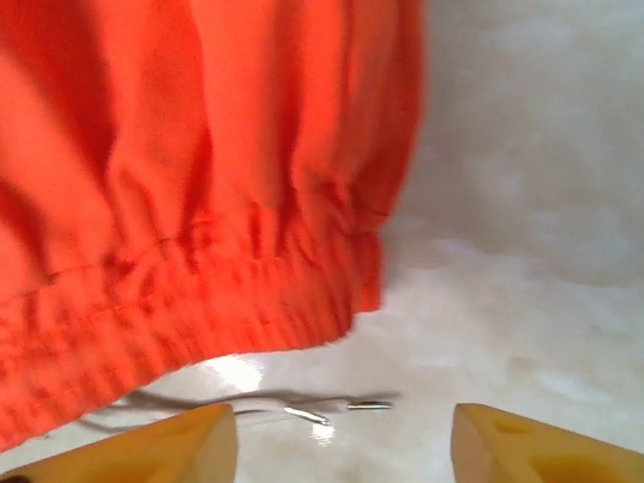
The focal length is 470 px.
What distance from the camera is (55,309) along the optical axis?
14.7 cm

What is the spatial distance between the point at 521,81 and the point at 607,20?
0.113ft

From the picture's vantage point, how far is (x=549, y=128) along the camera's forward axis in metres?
0.16

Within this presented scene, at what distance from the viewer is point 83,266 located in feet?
0.48

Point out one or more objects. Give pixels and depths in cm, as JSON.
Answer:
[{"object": "waistband", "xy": [163, 317], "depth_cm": 14.4}]

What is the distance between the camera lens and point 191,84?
0.452 feet

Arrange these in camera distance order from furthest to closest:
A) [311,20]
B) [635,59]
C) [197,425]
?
[635,59] > [311,20] > [197,425]

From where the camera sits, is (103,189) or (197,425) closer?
(197,425)

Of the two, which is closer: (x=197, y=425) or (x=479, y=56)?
(x=197, y=425)

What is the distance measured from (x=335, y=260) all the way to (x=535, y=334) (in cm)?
9.0

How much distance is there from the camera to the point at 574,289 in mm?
171

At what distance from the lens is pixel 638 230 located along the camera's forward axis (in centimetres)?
16.6

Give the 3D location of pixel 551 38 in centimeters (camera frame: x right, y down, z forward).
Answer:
(7.9, -7.0, 15.9)

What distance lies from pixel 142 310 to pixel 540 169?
14.3cm

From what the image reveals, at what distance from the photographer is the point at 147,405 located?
193 mm

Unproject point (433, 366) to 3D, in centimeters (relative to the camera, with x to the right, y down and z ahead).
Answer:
(4.3, 4.9, 18.1)

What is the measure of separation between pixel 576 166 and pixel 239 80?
0.397 ft

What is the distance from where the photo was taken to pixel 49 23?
0.14 meters
